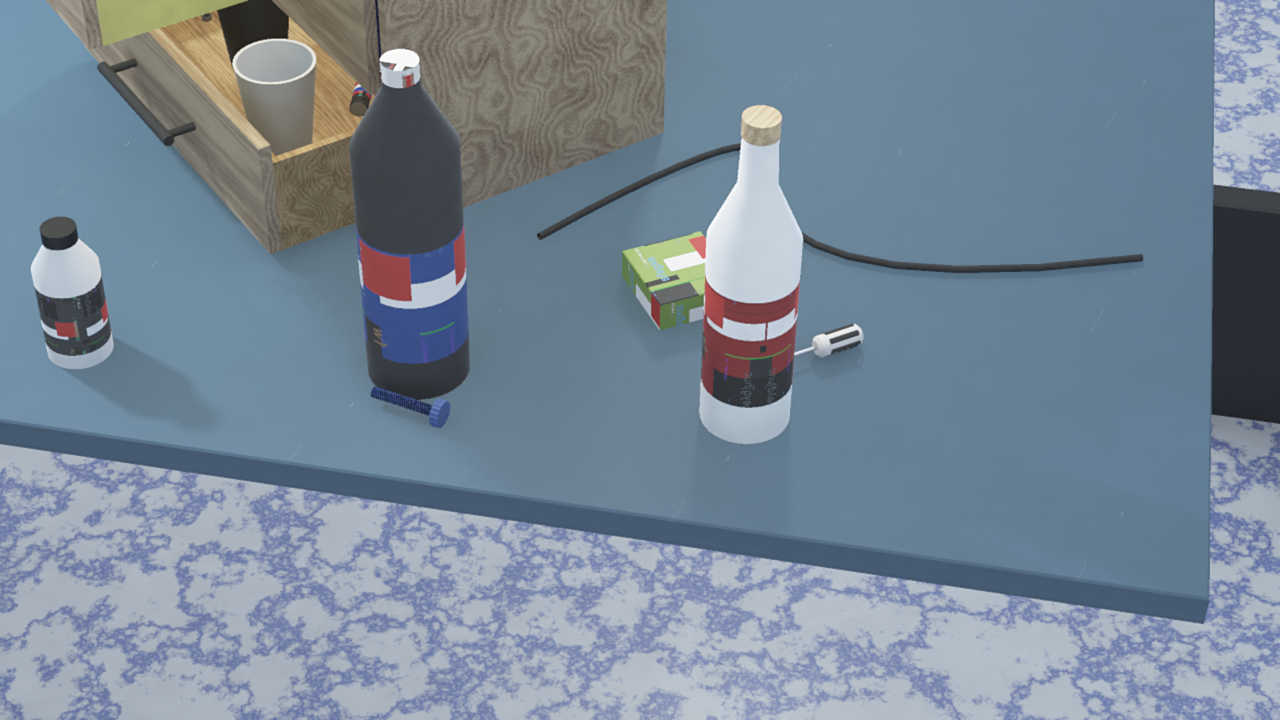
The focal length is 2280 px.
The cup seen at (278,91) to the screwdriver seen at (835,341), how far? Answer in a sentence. The estimated distance from the screwdriver seen at (835,341) to the cup seen at (278,91) is 0.57 metres.
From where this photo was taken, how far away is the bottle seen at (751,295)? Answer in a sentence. Looking through the camera, the bottle seen at (751,295) is about 1.79 metres away.
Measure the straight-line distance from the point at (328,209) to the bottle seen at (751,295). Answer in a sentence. The Euclidean distance from the point at (328,209) to the bottle seen at (751,295) measures 0.47 metres.
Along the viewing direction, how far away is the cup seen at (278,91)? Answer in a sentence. The cup seen at (278,91) is at a depth of 2.09 metres.
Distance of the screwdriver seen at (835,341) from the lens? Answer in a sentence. In camera coordinates, the screwdriver seen at (835,341) has a depth of 1.97 metres.
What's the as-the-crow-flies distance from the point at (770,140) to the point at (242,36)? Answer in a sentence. The actual distance between the point at (770,140) and the point at (242,36) is close to 0.72 metres.
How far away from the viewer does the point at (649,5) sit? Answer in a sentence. Looking through the camera, the point at (649,5) is about 2.13 metres away.
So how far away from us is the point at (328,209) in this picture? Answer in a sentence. The point at (328,209) sits 2.07 metres from the camera.
